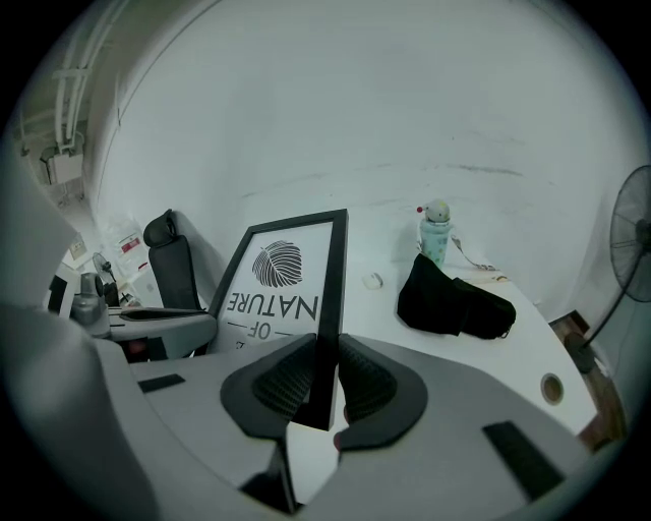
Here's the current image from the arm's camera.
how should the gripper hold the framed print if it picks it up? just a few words firmly by the frame's edge
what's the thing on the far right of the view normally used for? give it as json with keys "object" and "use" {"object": "fan", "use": "blowing air to keep people cool"}
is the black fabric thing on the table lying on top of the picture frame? no, it's lying on the white table to the right of the frame.
What is the distance between the camera and pixel (x=444, y=349)? I need it in cm. 22.2
